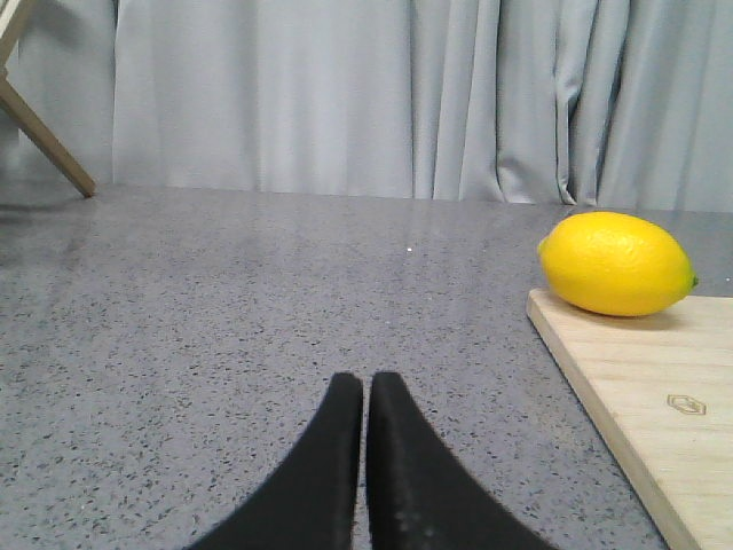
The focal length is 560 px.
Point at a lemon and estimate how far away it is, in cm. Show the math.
Position in the image: (617, 262)
Edge pixels: (617, 213), (617, 315)
Size in pixels = 315 - 213 = 102 px
Actual size ≈ 6.3 cm
Distance = focal length * actual size / size in pixels = 560 * 6.3 / 102 = 34.6 cm
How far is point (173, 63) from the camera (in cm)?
66.4
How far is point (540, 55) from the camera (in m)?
0.642
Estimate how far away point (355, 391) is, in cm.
10.2
